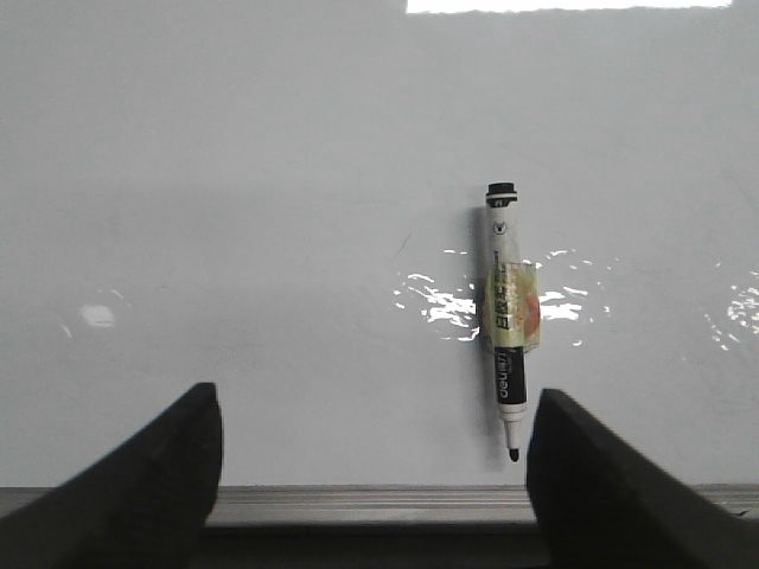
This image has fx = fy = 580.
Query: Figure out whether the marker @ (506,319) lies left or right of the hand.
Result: right
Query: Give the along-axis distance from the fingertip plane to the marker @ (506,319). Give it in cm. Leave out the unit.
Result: 15.9
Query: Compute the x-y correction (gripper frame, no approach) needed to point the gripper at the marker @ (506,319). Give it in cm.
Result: right by 6.4, down by 5.5
